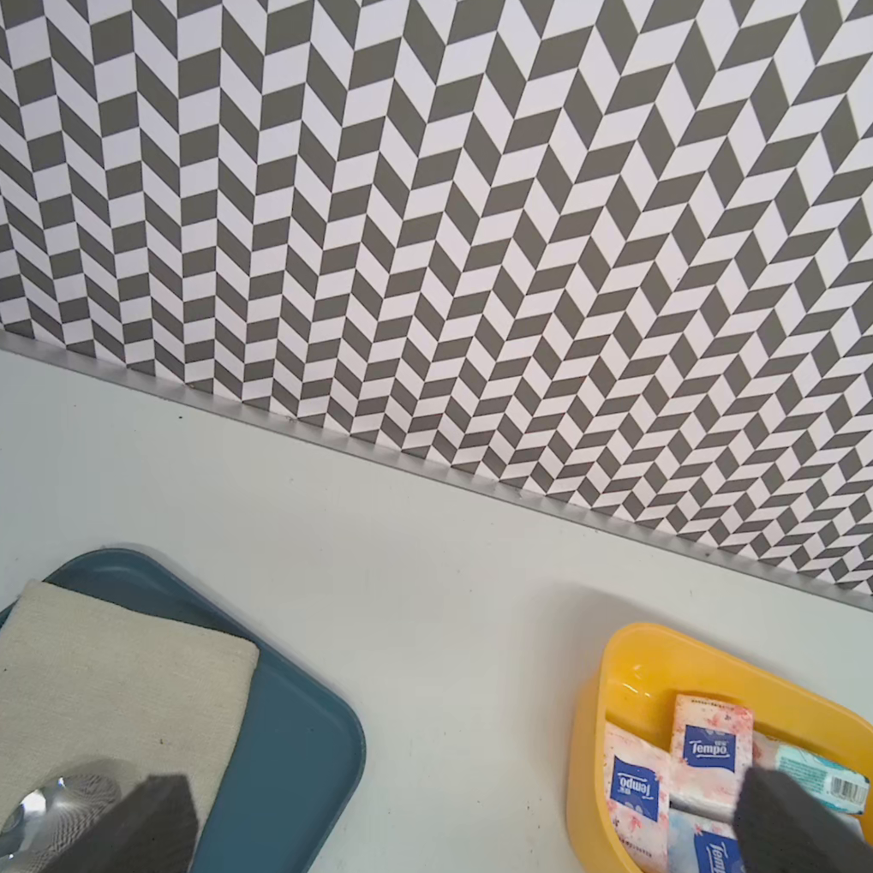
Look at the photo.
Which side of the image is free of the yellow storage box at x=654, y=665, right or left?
left
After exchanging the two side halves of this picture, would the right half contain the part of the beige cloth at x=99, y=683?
yes
